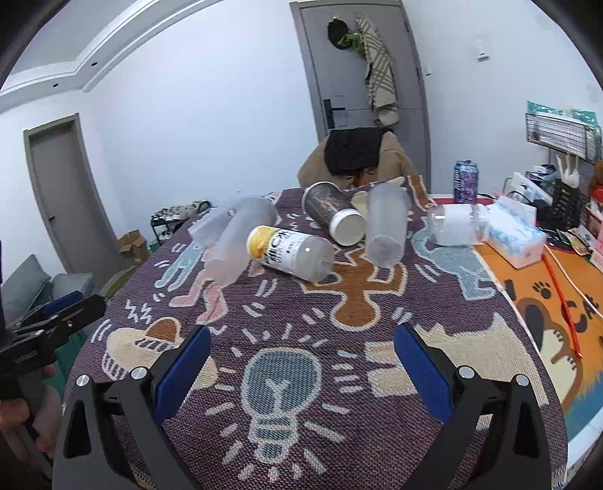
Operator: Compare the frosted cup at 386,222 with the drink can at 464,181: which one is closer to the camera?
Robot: the frosted cup
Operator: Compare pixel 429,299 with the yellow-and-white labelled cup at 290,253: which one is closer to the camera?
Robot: pixel 429,299
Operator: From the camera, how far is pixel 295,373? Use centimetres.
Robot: 21.0 centimetres
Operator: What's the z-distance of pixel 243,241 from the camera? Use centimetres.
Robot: 37.5 centimetres
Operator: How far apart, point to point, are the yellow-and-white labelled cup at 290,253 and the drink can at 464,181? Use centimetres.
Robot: 43.3 centimetres
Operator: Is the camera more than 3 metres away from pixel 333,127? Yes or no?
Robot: no
